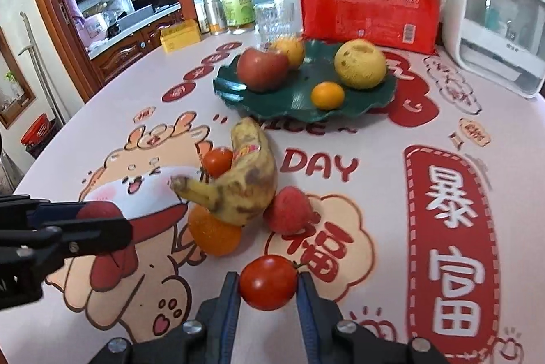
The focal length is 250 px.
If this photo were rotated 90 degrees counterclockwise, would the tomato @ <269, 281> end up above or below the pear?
Below
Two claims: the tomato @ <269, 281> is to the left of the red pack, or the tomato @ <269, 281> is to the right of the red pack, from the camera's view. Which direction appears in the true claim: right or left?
Left
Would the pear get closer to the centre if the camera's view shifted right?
Yes
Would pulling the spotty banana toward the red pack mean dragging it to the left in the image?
No
